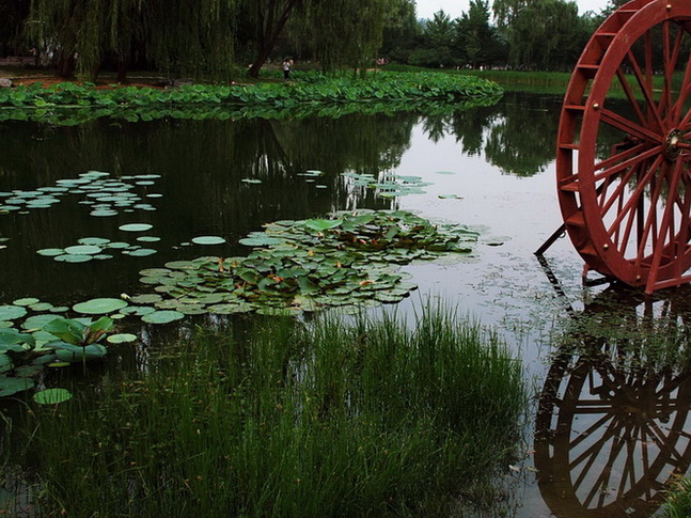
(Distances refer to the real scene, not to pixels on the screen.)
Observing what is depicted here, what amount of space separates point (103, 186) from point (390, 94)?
19.2m

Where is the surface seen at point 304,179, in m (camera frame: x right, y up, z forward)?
(-0.53, 1.03, 10.45)

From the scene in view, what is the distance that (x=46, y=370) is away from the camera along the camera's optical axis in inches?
163

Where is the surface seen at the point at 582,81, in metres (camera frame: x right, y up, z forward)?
(1.66, 1.24, 5.51)

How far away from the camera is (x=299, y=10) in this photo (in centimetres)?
2494

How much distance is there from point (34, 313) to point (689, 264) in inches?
187

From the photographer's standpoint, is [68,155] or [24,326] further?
[68,155]

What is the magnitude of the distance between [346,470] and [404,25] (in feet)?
200

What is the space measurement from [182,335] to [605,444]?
94.5 inches

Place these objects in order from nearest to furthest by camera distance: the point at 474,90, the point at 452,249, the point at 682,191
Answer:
the point at 452,249
the point at 682,191
the point at 474,90

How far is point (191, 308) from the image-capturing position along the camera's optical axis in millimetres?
4996

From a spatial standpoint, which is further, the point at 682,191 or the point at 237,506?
the point at 682,191

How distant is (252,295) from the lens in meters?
5.21

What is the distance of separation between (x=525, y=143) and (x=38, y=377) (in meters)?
14.0

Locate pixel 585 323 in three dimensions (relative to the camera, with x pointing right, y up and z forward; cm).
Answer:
(160, -43, 523)

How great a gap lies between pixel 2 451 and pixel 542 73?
4954cm

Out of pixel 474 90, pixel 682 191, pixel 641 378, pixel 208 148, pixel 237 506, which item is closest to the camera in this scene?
pixel 237 506

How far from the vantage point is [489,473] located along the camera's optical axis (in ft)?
10.9

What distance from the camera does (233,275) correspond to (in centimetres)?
566

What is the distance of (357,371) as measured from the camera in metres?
4.09

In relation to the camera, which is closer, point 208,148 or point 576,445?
point 576,445

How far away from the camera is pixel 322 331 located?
432 cm

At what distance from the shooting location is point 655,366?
15.0 ft
